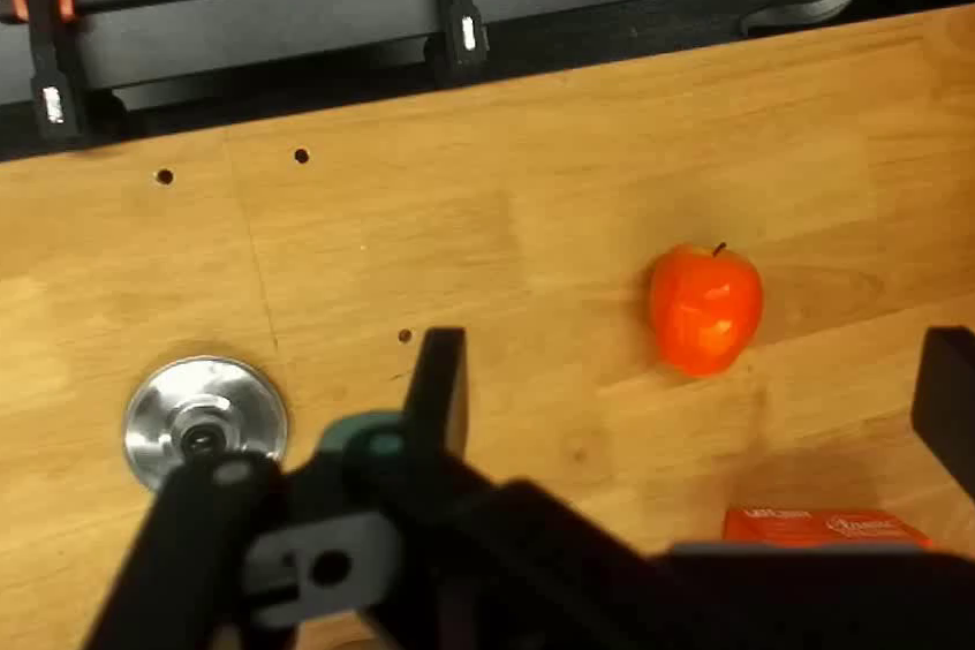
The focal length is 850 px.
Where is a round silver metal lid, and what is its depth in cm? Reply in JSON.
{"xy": [204, 408], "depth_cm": 50.6}
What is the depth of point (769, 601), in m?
0.087
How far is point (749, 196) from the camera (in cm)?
60.1
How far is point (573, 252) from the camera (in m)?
0.572
